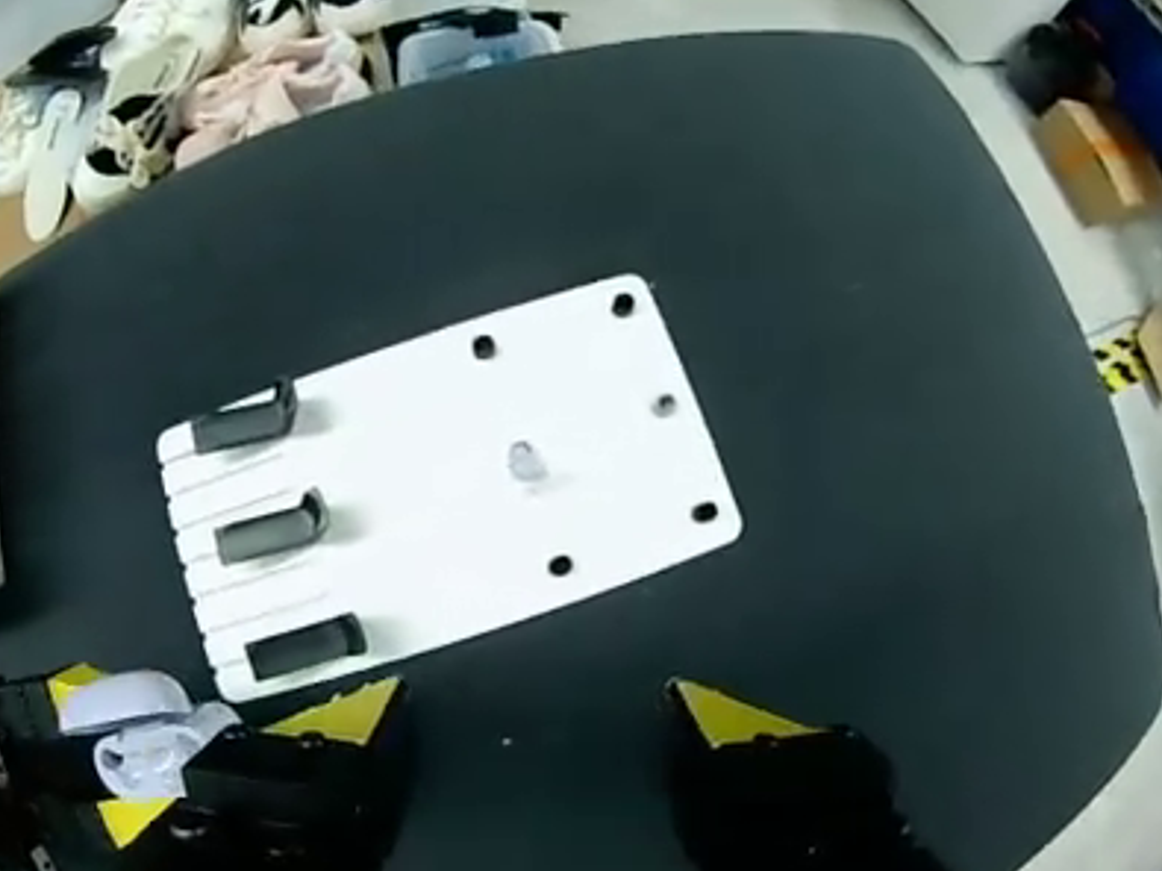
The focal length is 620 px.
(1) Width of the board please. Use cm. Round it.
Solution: 16 cm.
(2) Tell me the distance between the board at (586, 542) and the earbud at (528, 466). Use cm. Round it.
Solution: 5 cm.
